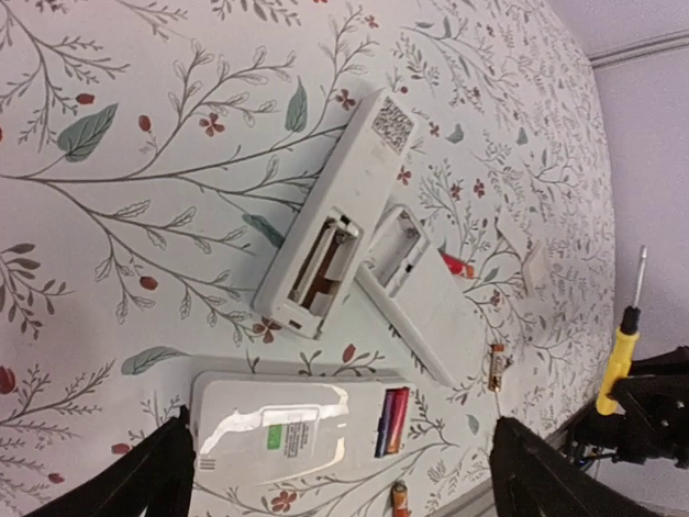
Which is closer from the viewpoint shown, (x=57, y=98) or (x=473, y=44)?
(x=57, y=98)

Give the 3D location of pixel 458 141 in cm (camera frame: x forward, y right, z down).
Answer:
(28.2, 9.2, -9.4)

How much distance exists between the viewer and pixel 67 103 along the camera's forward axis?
122mm

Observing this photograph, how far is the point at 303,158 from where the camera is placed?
0.641 ft

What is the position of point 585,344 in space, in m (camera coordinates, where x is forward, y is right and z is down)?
(0.485, 0.368, 0.132)

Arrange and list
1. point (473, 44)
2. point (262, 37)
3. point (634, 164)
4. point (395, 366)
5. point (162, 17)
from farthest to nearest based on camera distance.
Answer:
1. point (634, 164)
2. point (473, 44)
3. point (395, 366)
4. point (262, 37)
5. point (162, 17)

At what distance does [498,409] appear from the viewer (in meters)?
0.316

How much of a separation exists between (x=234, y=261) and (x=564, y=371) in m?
0.457

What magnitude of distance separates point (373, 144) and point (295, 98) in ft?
0.165

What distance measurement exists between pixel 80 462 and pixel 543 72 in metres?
0.603

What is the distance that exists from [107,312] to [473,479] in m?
0.329

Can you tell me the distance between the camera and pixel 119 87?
13.6 cm

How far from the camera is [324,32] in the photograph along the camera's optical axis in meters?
0.205

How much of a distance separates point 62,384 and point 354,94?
8.70 inches

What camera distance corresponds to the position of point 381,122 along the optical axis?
202 millimetres

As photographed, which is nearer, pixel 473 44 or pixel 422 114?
pixel 422 114

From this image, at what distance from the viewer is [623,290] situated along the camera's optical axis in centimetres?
62.8

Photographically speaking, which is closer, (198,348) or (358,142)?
(198,348)

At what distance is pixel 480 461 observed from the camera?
0.303 meters

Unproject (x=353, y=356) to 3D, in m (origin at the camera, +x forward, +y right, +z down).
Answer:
(0.213, 0.005, 0.057)

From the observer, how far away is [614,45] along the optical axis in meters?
0.616

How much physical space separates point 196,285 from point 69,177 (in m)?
0.075

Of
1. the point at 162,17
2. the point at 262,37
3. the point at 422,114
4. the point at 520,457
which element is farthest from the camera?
the point at 422,114
